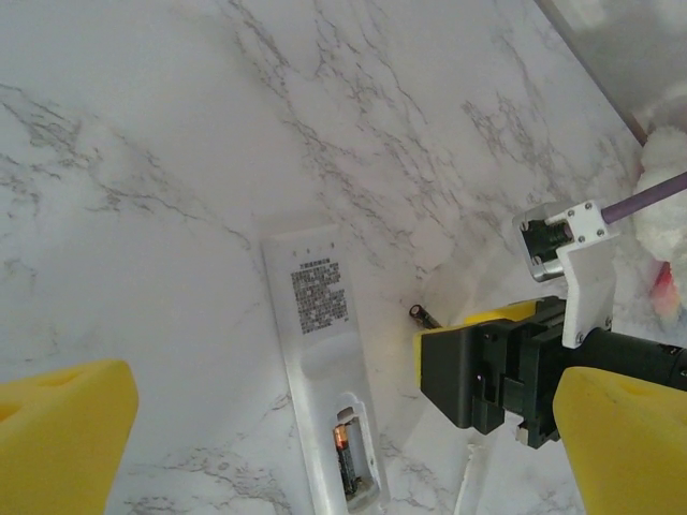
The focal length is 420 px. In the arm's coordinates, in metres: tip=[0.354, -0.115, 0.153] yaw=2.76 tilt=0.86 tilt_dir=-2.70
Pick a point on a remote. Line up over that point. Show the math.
Remote: pixel (320, 366)
Spot straight below the gripper: (171, 330)
Error right in the picture ~ 0.076 m
Error up in the picture ~ -0.022 m
Picture right, in the arm's axes = (cos(yaw), sin(yaw)) = (cos(2.76), sin(2.76)) = (-0.928, 0.372)
Picture up, in the arm's axes = (-sin(yaw), cos(yaw)) = (-0.372, -0.928)
Move = error right * picture right + error up * picture up = 0.076 * (-0.928, 0.372) + (-0.022) * (-0.372, -0.928) = (-0.062, 0.049) m
New position = tip + move = (0.354, -0.115) + (-0.062, 0.049) = (0.292, -0.066) m
Length of the move = sqrt((-0.062)**2 + 0.049**2) = 0.079 m
Lined up already (within 0.02 m)? 0.079 >= 0.02, so no
